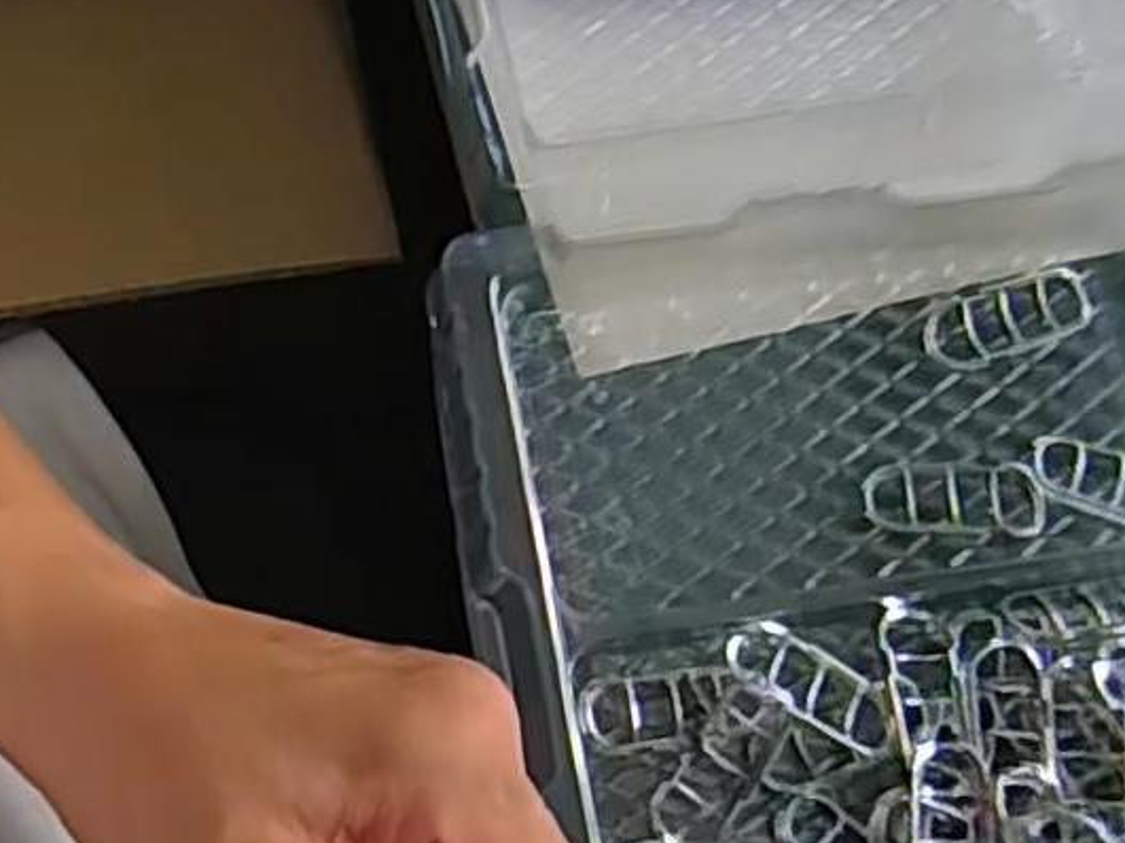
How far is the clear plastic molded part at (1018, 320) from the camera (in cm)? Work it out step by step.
Edges: (920, 346), (1090, 298)
Actual size ≈ 5.4 cm
Size in the image = sqrt((1090 - 920)^2 + (346 - 298)^2) = 177 px
Focal length ≈ 1340 px
Depth = focal length * actual size / size in the image = 1340 * 5.4 / 177 = 40.9 cm
